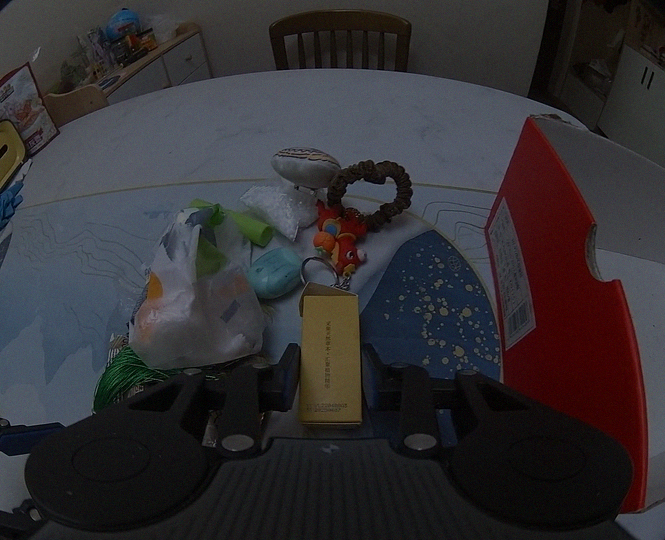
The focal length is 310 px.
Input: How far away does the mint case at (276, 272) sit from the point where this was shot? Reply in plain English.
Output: The z-distance from the camera to the mint case at (276, 272) is 20.0 cm.
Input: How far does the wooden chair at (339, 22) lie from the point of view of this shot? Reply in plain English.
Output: From the viewpoint of this photo, the wooden chair at (339, 22) is 75.4 cm away.
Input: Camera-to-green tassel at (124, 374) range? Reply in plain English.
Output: In this image, the depth of the green tassel at (124, 374) is roughly 12.2 cm.
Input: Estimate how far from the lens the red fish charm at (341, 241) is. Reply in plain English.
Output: From the lens, the red fish charm at (341, 241) is about 21.8 cm away.
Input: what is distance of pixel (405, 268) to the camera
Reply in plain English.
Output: Measured from the camera, pixel (405, 268) is 22.0 cm away.
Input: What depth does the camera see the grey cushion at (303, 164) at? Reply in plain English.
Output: In this image, the depth of the grey cushion at (303, 164) is roughly 19.4 cm.
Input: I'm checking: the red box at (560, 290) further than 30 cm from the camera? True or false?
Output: False
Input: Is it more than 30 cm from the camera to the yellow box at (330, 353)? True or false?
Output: False
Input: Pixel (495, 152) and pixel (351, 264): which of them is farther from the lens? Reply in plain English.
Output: Looking at pixel (495, 152) and pixel (351, 264), the one further back is pixel (495, 152).
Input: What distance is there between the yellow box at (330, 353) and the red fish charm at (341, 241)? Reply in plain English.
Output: The actual distance between the yellow box at (330, 353) and the red fish charm at (341, 241) is close to 10.5 cm.
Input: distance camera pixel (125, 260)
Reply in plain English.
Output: From the look of it, pixel (125, 260) is 24.0 cm from the camera.
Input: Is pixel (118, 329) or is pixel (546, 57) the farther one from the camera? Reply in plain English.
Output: Comparing pixel (546, 57) and pixel (118, 329), the more distant object is pixel (546, 57).
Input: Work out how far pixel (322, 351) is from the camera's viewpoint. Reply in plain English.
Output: In camera coordinates, pixel (322, 351) has a depth of 13.2 cm.
